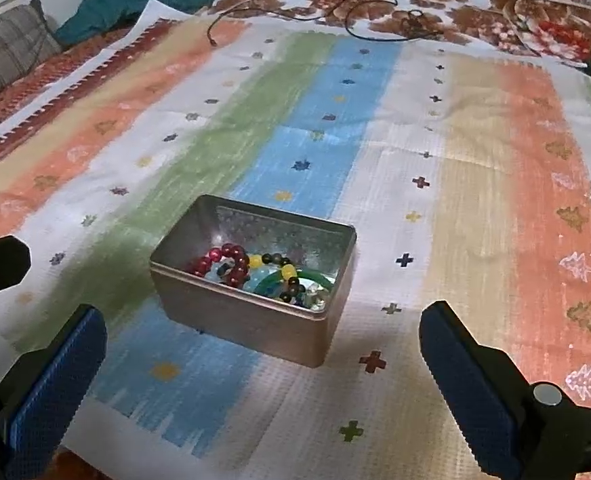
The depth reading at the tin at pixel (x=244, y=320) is 29.8 centimetres.
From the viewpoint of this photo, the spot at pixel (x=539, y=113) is 55.6 centimetres away.
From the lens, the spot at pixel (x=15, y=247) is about 11.7 centimetres away.
